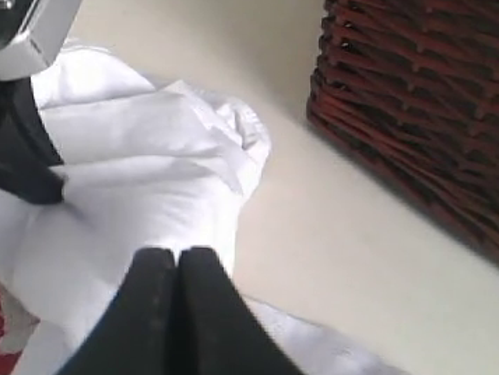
Input: Which is closer to your fingertips, the white cloth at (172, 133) or the basket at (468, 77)?
Output: the basket
